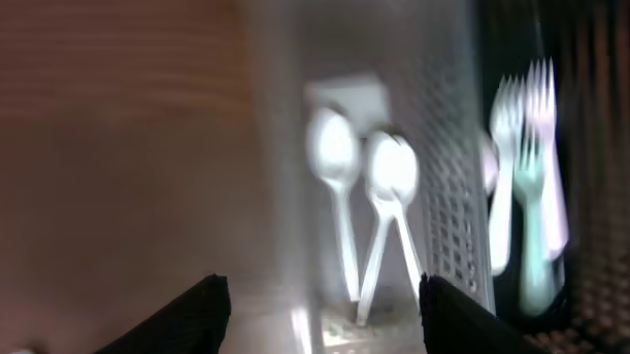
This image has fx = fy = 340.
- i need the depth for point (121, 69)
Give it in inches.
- 11.6in or so.
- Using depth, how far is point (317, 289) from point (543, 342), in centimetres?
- 21.0cm or so.
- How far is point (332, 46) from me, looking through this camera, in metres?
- I'd estimate 0.298m.
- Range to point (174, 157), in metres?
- I'd estimate 0.300m.
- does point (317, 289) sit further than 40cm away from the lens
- Nope
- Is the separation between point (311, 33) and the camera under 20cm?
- Nope
